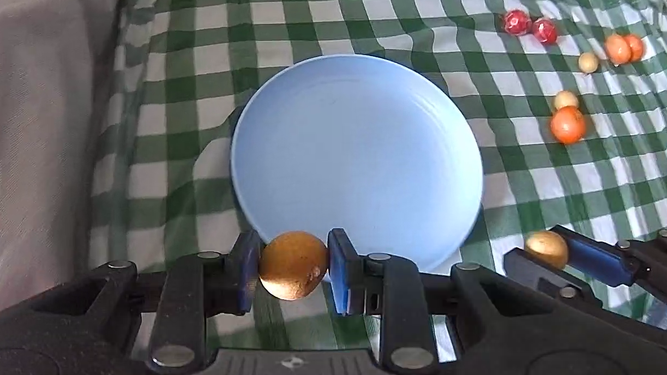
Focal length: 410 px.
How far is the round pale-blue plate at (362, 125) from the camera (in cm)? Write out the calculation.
Real size ≈ 20.1 cm
Edges: (234, 131), (483, 181)
Apparent size = √((483 - 234)² + (181 - 131)²) = 254 px
Depth = focal length × real size / apparent size = 410 × 20.1 / 254 = 32.4 cm
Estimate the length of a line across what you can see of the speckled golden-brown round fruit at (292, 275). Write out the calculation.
Real size ≈ 2.5 cm
Edges: (290, 301), (296, 230)
Apparent size = √((296 - 290)² + (301 - 230)²) = 71 px
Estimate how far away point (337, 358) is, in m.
0.060
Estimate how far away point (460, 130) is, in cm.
32.6
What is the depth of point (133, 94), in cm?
33.9
